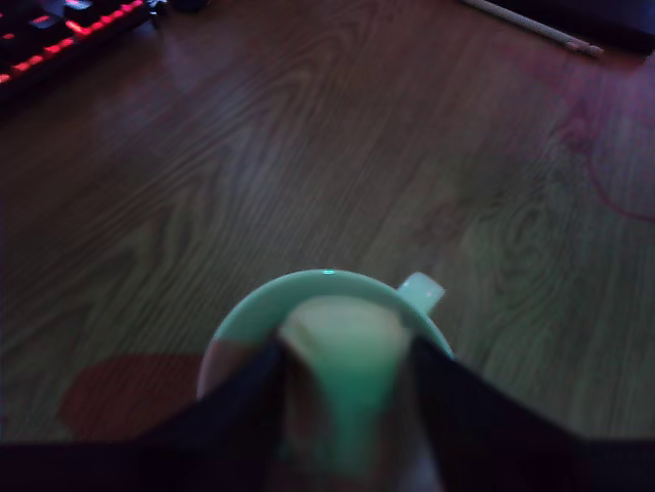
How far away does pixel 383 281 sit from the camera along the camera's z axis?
25.6cm

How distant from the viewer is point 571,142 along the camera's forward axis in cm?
33.8

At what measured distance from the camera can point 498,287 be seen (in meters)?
0.262

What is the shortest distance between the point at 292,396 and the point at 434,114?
0.862ft

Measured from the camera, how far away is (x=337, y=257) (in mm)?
261

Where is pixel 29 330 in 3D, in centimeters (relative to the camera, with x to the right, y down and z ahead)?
(-14.2, 3.8, 21.9)

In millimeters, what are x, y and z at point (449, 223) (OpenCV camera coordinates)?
(73, -16, 284)

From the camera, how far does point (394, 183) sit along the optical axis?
0.975 feet

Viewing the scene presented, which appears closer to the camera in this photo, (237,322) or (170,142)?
(237,322)

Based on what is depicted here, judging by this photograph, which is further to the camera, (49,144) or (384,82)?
(384,82)

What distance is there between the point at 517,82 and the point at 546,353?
0.231 m

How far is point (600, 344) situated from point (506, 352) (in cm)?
5.4

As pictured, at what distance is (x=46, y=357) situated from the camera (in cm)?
21.4

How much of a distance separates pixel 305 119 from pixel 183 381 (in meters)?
0.193

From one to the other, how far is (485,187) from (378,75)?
0.126 m

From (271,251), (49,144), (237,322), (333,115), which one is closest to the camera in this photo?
(237,322)

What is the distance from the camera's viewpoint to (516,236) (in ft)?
0.931

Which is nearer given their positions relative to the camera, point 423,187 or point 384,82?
point 423,187

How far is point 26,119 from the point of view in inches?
11.47

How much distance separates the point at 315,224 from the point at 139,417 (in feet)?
0.442

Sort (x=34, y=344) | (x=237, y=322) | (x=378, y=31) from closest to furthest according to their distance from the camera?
(x=237, y=322) → (x=34, y=344) → (x=378, y=31)

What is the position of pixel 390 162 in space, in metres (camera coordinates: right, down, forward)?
(0.040, -0.058, 0.307)

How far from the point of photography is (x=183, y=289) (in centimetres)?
24.0
